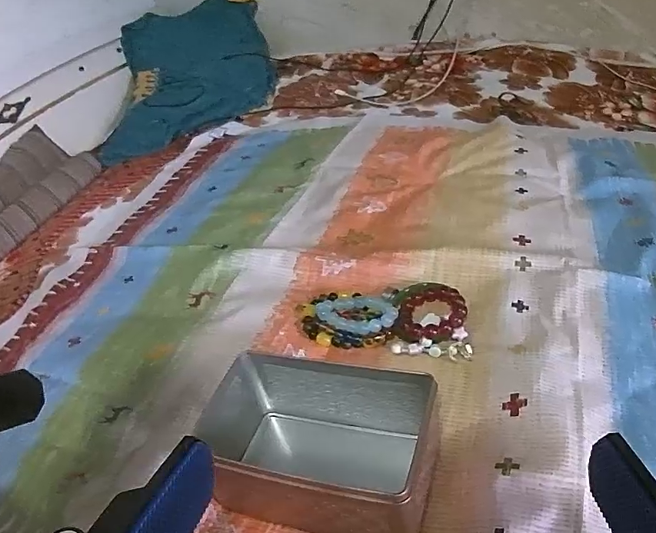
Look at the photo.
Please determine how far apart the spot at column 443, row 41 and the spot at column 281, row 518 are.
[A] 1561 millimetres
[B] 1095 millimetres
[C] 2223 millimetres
B
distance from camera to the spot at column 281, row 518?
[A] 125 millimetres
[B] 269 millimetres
B
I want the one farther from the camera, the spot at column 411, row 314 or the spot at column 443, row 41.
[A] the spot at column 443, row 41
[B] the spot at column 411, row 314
A
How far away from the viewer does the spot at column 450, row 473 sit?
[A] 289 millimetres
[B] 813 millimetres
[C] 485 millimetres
A
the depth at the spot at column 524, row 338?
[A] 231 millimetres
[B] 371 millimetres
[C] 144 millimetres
B
